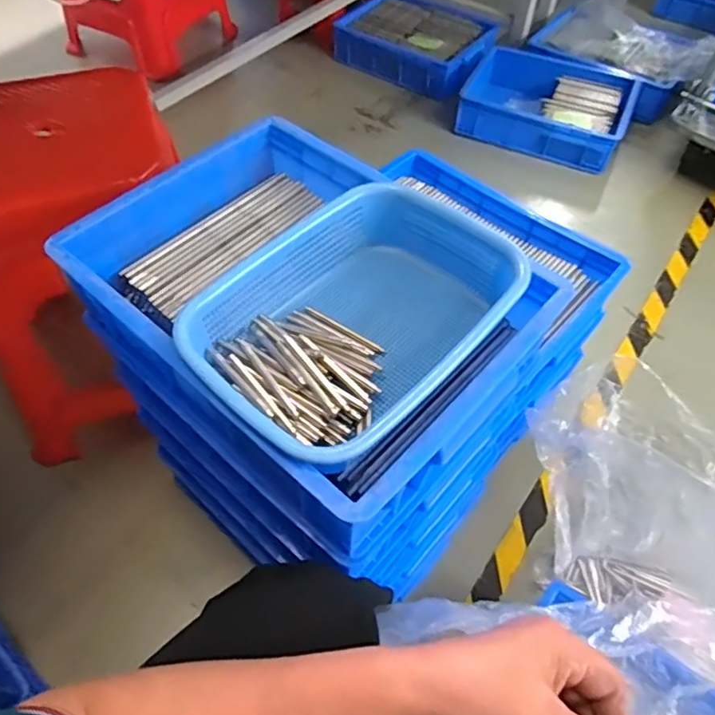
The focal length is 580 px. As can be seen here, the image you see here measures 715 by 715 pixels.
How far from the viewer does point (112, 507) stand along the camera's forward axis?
906mm

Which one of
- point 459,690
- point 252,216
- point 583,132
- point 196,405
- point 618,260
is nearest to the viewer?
point 459,690

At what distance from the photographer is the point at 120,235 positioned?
590mm

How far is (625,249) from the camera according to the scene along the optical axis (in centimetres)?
124.4

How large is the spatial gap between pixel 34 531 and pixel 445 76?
1.423 meters

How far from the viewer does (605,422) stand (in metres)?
0.959

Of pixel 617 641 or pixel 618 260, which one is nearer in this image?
pixel 617 641

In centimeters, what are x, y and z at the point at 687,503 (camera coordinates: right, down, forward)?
(50.8, 22.5, 91.7)

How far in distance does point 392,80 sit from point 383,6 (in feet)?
0.809

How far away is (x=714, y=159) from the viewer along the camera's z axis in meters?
1.368

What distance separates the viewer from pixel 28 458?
0.927m

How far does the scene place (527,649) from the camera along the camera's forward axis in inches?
12.71

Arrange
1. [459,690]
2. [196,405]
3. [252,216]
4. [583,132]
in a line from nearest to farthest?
[459,690] → [196,405] → [252,216] → [583,132]

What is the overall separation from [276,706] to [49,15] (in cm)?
205.8

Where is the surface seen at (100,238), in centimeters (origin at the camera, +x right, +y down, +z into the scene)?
(-25.8, -12.0, 57.2)

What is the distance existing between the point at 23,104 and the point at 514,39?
1360 millimetres

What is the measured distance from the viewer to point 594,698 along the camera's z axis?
0.333m

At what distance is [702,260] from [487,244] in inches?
38.49

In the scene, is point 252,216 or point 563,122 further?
point 563,122

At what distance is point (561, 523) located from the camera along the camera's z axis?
0.852m

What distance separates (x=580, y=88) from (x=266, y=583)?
1.519 m

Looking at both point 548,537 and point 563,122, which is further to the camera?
point 563,122

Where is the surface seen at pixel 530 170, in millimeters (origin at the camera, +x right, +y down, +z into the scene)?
(422, -460, 1434)
